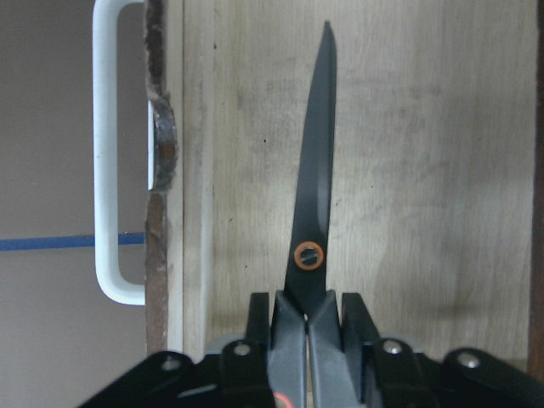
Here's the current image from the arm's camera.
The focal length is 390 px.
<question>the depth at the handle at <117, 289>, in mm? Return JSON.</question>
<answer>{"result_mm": 205}</answer>
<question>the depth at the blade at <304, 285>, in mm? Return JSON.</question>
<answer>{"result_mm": 143}</answer>
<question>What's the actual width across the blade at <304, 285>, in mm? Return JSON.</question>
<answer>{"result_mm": 12}</answer>
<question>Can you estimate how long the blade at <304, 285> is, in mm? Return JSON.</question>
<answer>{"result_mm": 95}</answer>
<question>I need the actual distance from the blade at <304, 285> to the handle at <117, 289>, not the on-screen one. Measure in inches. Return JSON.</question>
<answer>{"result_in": 4.4}</answer>
